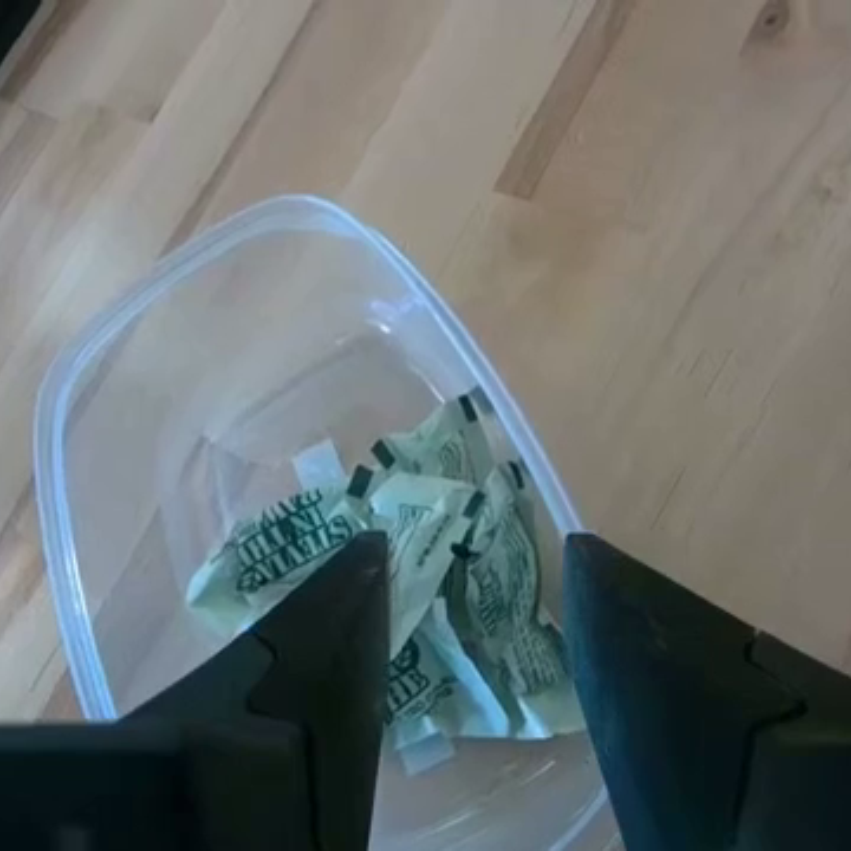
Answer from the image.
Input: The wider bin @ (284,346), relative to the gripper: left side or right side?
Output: left
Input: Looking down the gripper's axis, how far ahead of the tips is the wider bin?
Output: 11.1cm
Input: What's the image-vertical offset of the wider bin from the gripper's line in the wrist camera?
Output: up 0.5cm
